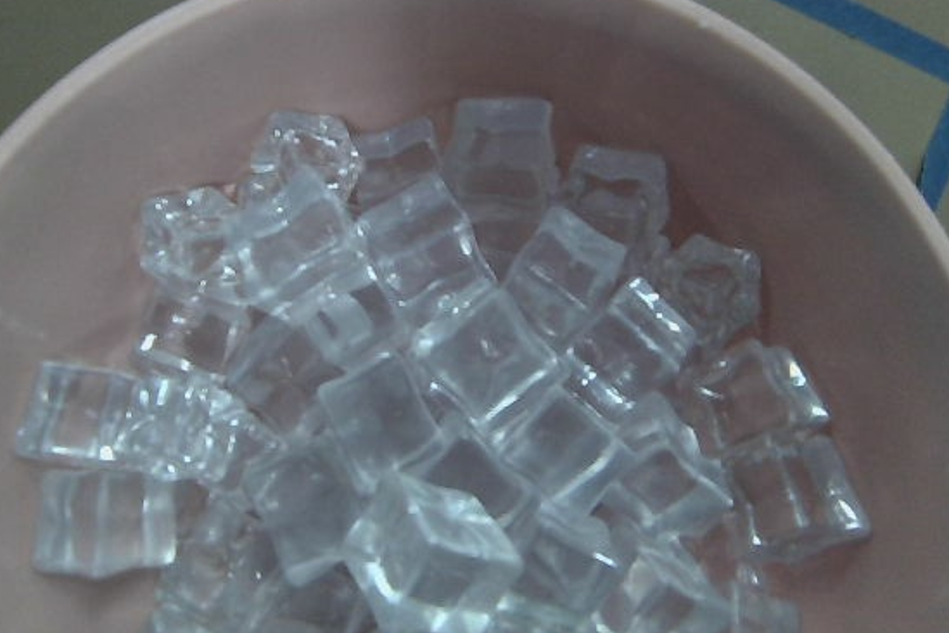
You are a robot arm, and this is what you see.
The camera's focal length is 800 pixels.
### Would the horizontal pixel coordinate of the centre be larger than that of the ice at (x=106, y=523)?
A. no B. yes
B.

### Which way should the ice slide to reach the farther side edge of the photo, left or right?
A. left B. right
B.

